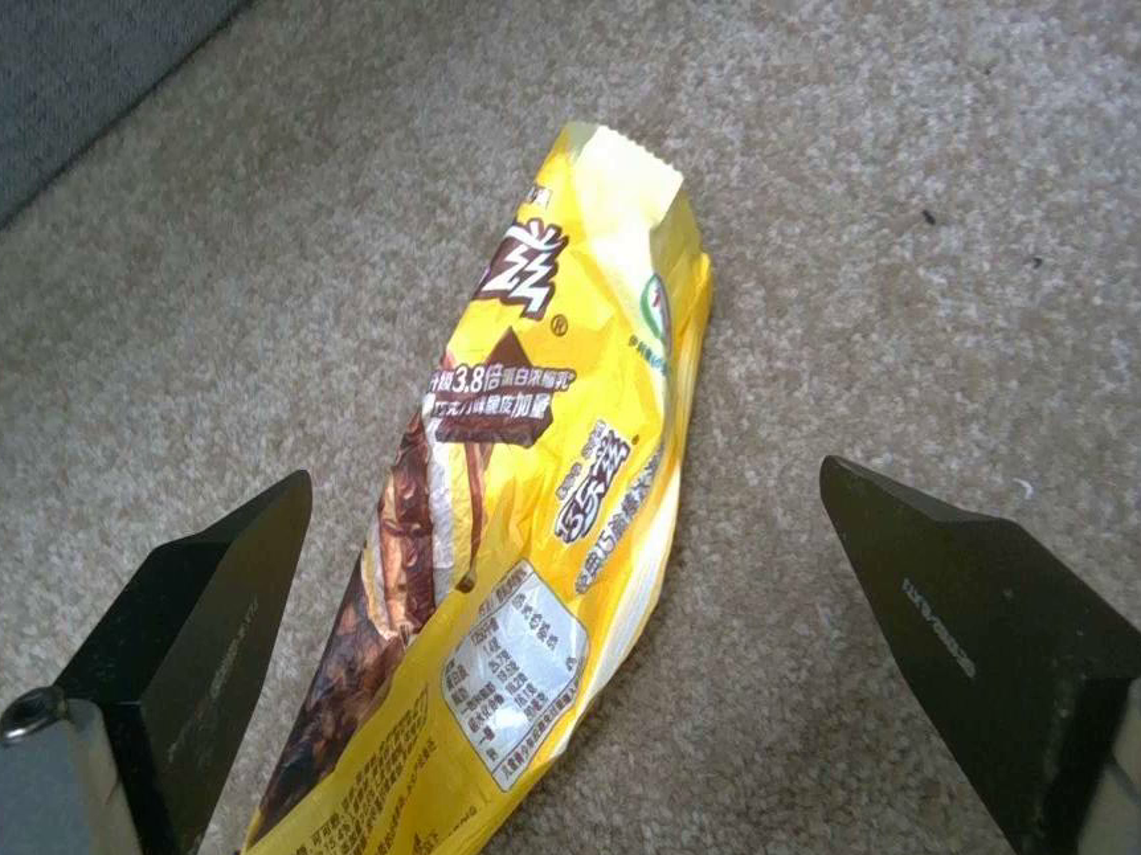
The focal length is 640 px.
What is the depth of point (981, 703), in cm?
8.7
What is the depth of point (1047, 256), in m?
0.178
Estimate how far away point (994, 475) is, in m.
0.164
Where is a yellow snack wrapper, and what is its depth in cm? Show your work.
Location: (506, 580)
Endpoints: (369, 533), (625, 656)
Span in the image = √((625 − 369)² + (656 − 533)²) = 284 px
Physical span ≈ 6.8 cm
Distance = focal length × physical span / span in the image = 640 × 6.8 / 284 = 15.3 cm
